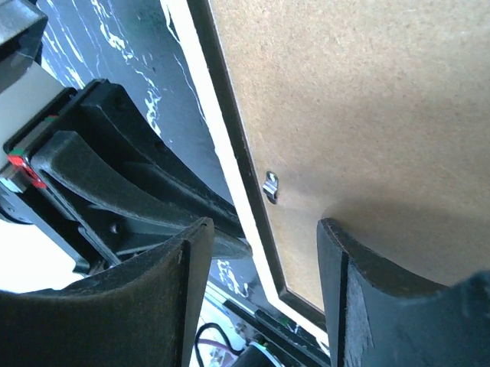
What's the left-right separation from the fingertips to the brown backing board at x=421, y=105? Roughly is fine.
5 cm to the right

